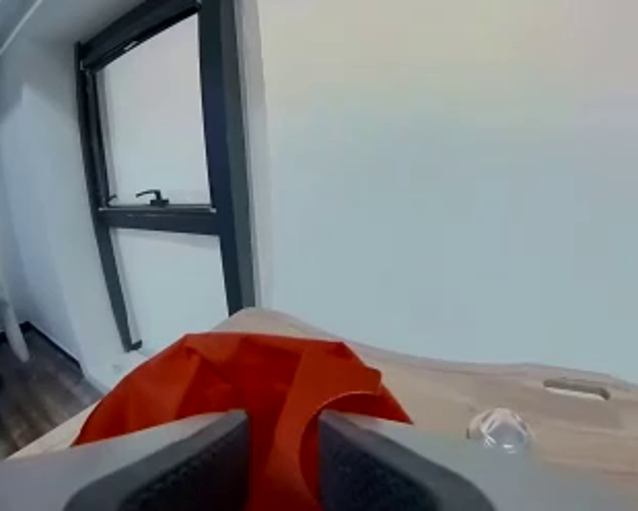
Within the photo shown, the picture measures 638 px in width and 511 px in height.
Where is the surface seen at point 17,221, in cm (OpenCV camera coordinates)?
(-183.5, -21.9, 139.3)

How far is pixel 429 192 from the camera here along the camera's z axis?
79.6cm

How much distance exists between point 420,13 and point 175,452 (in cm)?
94.9

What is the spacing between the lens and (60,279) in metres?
1.274

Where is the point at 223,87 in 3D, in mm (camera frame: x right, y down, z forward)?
(-281, -513, 848)

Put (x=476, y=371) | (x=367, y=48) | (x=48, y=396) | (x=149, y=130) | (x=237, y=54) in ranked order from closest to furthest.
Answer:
(x=476, y=371)
(x=367, y=48)
(x=237, y=54)
(x=149, y=130)
(x=48, y=396)

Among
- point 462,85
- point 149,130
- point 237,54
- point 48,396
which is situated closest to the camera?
point 462,85

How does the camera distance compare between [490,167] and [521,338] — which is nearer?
[490,167]

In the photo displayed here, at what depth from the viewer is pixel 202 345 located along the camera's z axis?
17.5 centimetres

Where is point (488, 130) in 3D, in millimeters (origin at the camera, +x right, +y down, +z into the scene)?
(418, -301, 696)

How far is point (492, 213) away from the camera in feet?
2.442

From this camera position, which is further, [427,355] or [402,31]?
[427,355]

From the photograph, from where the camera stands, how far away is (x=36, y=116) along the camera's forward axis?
105.0 centimetres

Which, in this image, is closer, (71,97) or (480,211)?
(480,211)

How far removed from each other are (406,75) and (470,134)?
8.71 inches

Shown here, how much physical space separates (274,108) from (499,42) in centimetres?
64.6

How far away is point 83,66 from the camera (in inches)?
45.17

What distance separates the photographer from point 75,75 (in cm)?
115.4

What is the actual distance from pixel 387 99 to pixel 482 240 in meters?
0.438

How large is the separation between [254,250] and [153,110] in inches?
28.41

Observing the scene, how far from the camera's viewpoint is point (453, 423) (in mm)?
392

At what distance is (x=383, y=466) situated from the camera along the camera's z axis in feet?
0.241

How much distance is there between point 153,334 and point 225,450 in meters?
1.717
